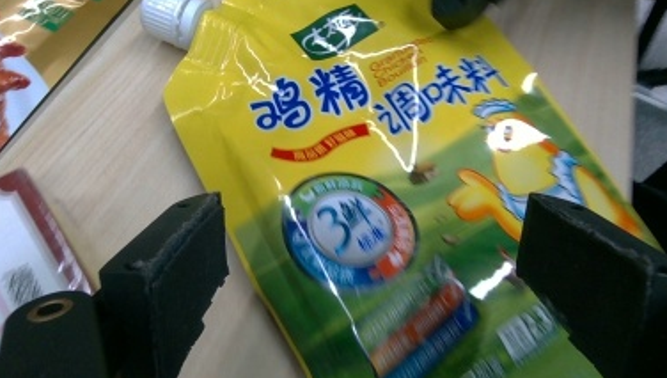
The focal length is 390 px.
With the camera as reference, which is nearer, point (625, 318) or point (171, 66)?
point (625, 318)

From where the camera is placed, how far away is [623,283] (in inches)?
2.50

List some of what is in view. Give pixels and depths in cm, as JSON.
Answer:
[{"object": "white cap", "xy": [174, 13], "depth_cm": 15.1}]

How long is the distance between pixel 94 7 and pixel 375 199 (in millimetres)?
144

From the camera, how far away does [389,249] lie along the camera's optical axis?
0.392ft

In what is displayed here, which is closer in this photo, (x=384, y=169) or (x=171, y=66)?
(x=384, y=169)

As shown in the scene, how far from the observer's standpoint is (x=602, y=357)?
0.068m

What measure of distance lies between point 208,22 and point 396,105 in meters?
0.080

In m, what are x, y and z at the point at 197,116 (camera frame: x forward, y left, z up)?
(0.137, 0.048, 0.026)

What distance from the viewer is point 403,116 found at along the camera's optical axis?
14.4cm

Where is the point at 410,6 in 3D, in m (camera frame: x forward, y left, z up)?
(0.166, -0.034, 0.080)

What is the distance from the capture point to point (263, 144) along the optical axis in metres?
0.132

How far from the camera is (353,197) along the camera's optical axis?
126 millimetres

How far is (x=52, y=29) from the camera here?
153 mm

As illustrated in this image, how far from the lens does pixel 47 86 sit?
0.468ft

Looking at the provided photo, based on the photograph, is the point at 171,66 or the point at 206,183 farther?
the point at 171,66

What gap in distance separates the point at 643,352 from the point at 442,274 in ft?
0.190

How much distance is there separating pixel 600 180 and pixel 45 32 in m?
0.223
